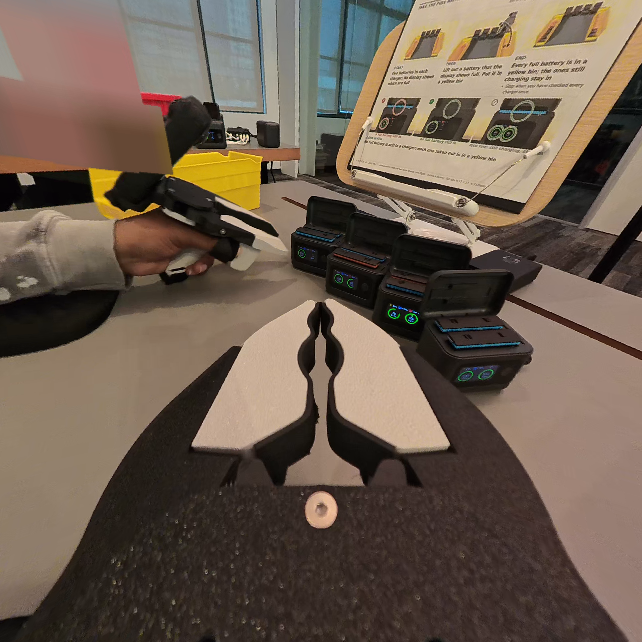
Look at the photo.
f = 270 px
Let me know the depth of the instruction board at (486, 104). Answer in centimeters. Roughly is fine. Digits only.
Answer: 33
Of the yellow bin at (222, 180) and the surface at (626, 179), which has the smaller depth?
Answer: yellow bin at (222, 180)
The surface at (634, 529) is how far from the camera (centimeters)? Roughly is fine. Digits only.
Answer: 16
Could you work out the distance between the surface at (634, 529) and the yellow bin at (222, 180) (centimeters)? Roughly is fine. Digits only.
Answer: 65
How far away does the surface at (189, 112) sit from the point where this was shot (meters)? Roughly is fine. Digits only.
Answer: 0.24
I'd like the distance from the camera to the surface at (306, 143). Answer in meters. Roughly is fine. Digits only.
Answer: 4.09
